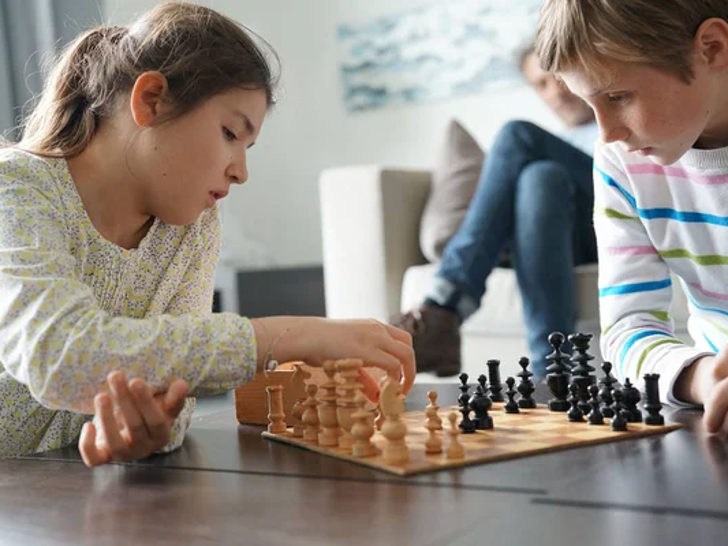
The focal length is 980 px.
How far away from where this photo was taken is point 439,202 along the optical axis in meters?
3.62

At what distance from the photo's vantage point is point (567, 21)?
1270mm

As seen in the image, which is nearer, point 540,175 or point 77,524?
point 77,524

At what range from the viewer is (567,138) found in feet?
12.7

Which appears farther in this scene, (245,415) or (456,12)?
(456,12)

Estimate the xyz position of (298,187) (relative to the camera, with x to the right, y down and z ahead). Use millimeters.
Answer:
(-380, -495, 5699)

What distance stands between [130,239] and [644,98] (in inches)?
28.3

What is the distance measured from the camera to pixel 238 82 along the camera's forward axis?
1.31 meters

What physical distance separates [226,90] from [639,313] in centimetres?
69

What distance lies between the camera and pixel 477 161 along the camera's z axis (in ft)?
12.3

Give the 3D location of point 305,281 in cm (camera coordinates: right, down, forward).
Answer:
(-31, 5, 524)

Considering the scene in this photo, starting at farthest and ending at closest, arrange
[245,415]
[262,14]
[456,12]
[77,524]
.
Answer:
[262,14], [456,12], [245,415], [77,524]

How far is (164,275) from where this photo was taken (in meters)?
1.37

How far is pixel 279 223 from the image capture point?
5.76 m

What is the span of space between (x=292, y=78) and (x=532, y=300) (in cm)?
308

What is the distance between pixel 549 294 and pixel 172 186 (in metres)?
1.88

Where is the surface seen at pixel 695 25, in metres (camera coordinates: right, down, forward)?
(0.43, -0.32, 1.28)

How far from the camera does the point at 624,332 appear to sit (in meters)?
1.45

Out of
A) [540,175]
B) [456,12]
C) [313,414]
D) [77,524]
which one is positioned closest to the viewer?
[77,524]

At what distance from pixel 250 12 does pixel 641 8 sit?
479 centimetres

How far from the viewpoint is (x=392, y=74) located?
5.17 m

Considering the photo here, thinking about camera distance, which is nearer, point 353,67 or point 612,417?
point 612,417

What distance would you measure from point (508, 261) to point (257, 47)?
2.17m
